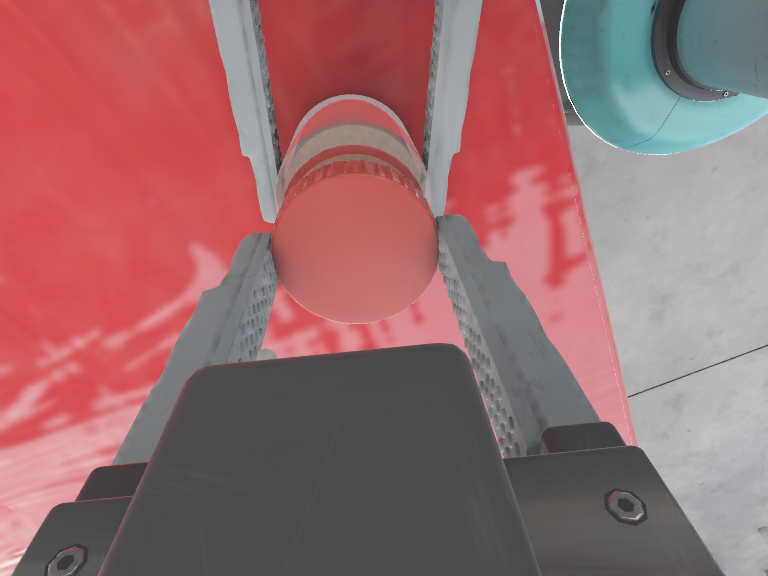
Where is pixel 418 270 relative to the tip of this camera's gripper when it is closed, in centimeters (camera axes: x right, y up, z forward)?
(2.2, -0.9, -0.5)

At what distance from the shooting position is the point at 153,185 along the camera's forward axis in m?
0.27

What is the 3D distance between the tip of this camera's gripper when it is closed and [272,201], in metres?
0.07

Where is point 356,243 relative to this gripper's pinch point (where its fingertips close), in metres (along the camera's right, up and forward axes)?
(0.001, -0.001, -0.012)

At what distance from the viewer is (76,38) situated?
0.23 m

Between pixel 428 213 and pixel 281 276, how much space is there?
5.5 centimetres

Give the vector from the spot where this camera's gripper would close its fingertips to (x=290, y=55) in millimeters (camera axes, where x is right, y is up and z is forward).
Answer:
(-38, 103, 69)

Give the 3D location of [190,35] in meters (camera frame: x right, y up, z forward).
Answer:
(-0.096, 0.125, 0.230)

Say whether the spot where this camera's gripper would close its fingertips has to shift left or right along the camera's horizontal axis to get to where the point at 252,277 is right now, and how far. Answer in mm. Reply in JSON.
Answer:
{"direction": "left", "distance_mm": 28}

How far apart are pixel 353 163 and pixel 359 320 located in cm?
5.6

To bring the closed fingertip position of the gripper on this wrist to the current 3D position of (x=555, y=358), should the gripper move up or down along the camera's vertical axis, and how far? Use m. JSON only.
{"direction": "down", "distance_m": 0.030}

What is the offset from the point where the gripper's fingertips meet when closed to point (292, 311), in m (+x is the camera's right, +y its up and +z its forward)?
(-0.053, -0.032, 0.150)

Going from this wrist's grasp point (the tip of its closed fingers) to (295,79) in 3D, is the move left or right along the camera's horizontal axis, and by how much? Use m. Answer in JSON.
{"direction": "left", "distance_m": 0.037}

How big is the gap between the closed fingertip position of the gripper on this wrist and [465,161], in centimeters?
13.3

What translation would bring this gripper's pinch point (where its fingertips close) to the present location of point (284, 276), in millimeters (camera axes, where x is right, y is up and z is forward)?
(-25, -12, -7)

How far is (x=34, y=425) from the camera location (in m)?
0.35

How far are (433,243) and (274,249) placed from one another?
0.176 ft

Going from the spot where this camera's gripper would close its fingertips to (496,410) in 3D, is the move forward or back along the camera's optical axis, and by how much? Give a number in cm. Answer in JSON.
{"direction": "back", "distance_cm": 7.3}

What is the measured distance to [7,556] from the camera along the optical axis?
0.44 metres

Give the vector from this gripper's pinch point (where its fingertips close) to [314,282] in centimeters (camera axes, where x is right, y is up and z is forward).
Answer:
(-1.4, -1.4, -0.5)
